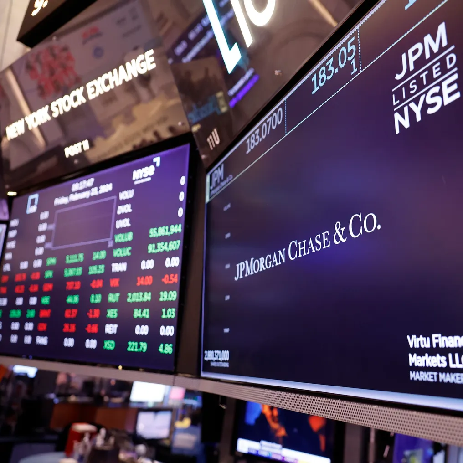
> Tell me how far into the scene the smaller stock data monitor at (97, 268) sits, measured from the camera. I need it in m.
1.96 m
